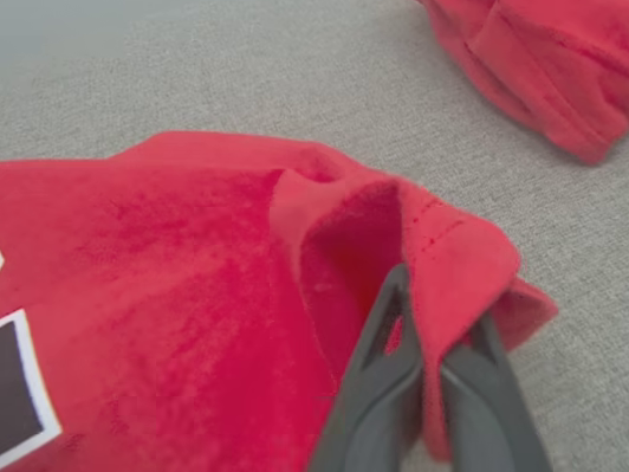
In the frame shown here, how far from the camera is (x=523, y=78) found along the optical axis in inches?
7.25

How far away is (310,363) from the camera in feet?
0.455

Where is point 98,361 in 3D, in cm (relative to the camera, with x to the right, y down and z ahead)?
(-4.5, 2.7, 13.4)

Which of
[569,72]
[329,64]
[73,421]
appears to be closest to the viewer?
[73,421]

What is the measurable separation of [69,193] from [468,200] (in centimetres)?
11.3

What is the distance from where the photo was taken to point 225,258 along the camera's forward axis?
0.150 meters

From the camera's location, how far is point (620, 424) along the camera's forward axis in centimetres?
12.7

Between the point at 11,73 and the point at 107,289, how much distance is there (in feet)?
0.840

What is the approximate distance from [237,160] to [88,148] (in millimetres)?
121

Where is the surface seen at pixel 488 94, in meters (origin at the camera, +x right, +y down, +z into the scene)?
(0.065, -0.053, 0.210)

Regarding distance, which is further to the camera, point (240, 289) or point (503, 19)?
point (503, 19)

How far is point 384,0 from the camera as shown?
0.308m

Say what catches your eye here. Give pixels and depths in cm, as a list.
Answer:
- red jersey [136, 284]: 14.8 cm

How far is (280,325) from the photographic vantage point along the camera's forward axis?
14.0 centimetres

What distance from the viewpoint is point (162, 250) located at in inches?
6.05

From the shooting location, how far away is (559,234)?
0.167m

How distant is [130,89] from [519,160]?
0.621 ft

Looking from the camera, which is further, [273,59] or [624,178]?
[273,59]
